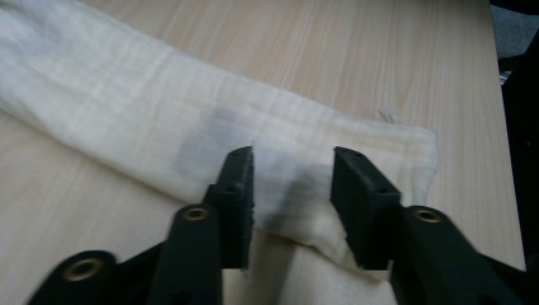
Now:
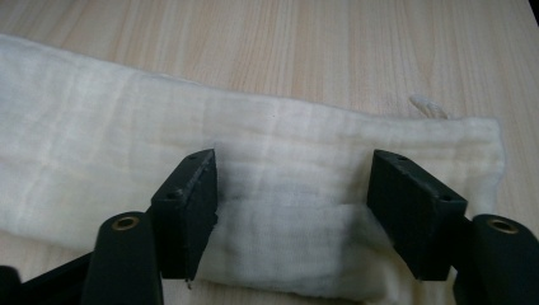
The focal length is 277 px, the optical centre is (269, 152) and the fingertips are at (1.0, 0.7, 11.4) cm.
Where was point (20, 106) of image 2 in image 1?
[86, 55]
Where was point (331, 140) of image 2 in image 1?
[311, 124]
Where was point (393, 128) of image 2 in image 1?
[359, 123]
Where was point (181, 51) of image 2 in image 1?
[212, 43]
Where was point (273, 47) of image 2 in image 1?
[284, 54]
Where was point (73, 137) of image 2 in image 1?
[119, 84]
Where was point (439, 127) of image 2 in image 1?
[394, 127]
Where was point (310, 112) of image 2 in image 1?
[299, 101]
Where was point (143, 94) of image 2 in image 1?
[178, 65]
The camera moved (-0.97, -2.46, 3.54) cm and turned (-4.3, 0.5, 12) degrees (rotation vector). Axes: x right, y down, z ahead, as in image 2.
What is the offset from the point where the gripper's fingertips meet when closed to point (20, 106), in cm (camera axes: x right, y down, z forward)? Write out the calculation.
Match in image 1: (86, 55)
Lens distortion: small
Without the rotation = (86, 55) rotated by (4.3, -0.5, -12) degrees = (59, 73)
Parallax in x = 59 − 20 = 39 px
Pixels from centre = 59 − 269 = -210 px
Depth = (focal length × move right − pixels from centre × move ahead) ÷ parallax = (277 × (-0.97) − (-210) × 3.54) ÷ 39 = (-268.69 − (-743.4)) ÷ 39 = 474.71 ÷ 39 = 12.2 cm
Right of the camera ≈ -11.1 cm
Down from the camera ≈ -2.1 cm
From the fingertips = (right, down, depth) − fingertips = (-11.1, -2.1, 12.2) − (1.0, 0.7, 11.4) = (-12.1, -2.8, 0.8) cm
Between the fingers? no
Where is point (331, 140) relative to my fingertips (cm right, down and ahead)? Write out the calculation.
Match in image 1: (311, 124)
Lens distortion: small
Without the rotation = (311, 124) rotated by (4.3, -0.5, -12) degrees = (300, 95)
Parallax in y = 95 − 140 = -45 px
Pixels from centre = 95 − 152 = -57 px
Depth = (focal length × move down − pixels from centre × move ahead) ÷ parallax = (277 × (-2.46) − (-57) × 3.54) ÷ (-45) = (-681.42 − (-201.78)) ÷ (-45) = -479.64 ÷ (-45) = 10.7 cm
Right of the camera = (x − centre x) × depth ÷ focal length = (331 − 269) × 10.7 ÷ 277 = 2.4 cm
Down from the camera = (y − centre y) × depth ÷ focal length = (140 − 152) × 10.7 ÷ 277 = -0.5 cm
From the fingertips = (right, down, depth) − fingertips = (2.4, -0.5, 10.7) − (1.0, 0.7, 11.4) = (1.4, -1.2, -0.7) cm
Between the fingers? maybe
